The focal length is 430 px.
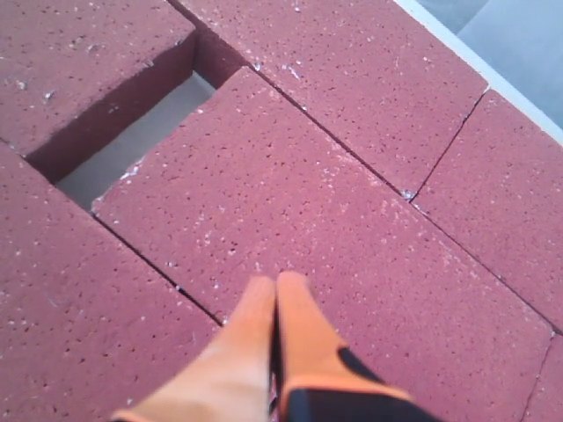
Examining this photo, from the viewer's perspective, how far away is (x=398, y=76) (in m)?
0.279

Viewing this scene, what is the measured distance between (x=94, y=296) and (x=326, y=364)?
0.147 m

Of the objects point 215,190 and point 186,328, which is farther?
point 215,190

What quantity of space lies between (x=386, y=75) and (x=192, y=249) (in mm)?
165

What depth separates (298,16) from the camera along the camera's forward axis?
27.4 centimetres

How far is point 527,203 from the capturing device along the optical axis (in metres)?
0.275

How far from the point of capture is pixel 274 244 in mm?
221

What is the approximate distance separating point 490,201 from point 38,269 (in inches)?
9.73

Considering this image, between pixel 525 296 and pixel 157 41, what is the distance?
0.835ft

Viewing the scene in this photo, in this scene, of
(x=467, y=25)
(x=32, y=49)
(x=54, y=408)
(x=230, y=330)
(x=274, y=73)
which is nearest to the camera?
(x=230, y=330)

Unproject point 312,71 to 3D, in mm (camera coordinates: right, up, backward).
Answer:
(20, 73, -263)

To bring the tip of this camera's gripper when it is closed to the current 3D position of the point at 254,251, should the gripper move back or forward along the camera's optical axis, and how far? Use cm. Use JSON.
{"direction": "forward", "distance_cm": 9.7}

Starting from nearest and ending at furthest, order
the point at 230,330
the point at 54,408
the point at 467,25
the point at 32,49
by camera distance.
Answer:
the point at 230,330
the point at 54,408
the point at 32,49
the point at 467,25

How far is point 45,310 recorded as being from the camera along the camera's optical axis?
184 millimetres

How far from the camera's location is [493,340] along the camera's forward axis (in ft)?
0.780

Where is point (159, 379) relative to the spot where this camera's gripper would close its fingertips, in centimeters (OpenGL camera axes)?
(-5.1, -4.8, -6.8)

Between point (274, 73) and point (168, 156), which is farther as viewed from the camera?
point (274, 73)

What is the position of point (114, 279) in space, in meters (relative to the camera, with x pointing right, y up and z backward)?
(-0.074, -0.039, -0.196)

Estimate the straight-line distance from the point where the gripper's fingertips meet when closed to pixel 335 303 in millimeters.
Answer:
106

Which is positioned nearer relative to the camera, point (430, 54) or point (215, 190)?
point (215, 190)

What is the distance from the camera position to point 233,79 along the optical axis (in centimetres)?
24.7

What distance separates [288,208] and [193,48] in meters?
0.121

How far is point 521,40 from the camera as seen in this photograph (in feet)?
1.248

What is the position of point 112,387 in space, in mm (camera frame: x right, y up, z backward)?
(-70, -81, -182)

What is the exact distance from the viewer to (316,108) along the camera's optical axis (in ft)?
0.835

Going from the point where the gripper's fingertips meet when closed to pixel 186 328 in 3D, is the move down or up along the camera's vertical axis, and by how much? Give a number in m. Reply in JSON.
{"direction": "down", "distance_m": 0.030}

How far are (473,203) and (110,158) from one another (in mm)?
220
